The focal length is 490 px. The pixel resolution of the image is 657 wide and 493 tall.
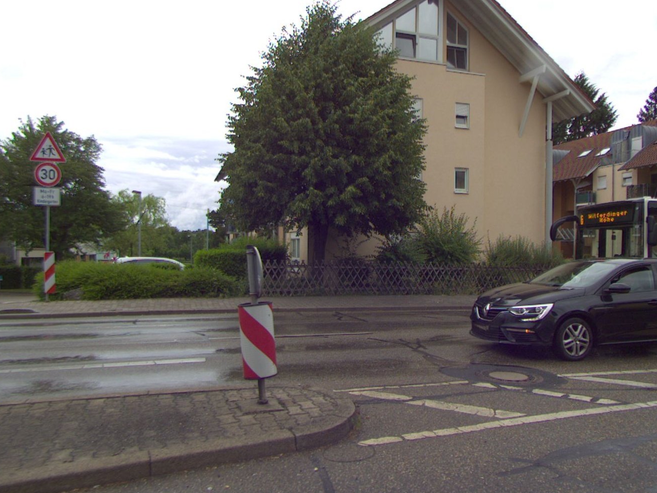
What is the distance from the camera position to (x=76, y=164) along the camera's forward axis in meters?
33.7

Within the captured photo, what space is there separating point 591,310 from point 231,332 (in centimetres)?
1102

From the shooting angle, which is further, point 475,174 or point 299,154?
point 475,174

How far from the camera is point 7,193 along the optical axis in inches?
1325

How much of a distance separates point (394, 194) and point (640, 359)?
842 cm

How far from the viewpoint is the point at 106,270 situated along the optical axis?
43.5 ft

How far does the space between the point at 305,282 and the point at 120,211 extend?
24.6 meters

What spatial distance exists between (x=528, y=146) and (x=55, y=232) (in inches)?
1214

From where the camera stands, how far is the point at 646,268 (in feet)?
26.8

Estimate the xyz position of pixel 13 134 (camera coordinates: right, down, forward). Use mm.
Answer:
(-21656, -7413, 33692)

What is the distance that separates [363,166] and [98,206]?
25956mm

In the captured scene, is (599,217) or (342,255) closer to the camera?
(599,217)

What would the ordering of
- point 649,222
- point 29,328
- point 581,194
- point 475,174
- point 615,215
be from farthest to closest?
point 581,194, point 475,174, point 615,215, point 649,222, point 29,328

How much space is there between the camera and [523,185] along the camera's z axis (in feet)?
77.4

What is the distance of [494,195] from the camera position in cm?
2317

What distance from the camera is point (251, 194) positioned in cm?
1431

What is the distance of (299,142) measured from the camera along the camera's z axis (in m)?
14.0

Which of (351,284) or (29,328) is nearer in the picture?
(29,328)

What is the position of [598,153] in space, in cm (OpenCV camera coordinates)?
(2393, -795, 4372)

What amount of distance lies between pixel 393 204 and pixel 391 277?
283cm

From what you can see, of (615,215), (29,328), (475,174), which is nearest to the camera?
(29,328)

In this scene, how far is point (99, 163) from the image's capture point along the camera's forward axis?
36680mm

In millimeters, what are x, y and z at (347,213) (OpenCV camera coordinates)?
(602, -1010, 15611)
